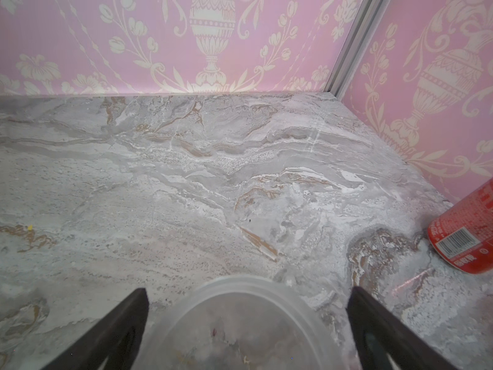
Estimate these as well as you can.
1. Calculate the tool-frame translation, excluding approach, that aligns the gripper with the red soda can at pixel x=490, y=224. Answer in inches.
right by 9.4 in, down by 1.5 in
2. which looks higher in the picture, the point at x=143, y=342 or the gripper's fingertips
the gripper's fingertips
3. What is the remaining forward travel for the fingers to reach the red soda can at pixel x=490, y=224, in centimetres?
10.4 cm
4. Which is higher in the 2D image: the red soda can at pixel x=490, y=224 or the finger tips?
the red soda can at pixel x=490, y=224
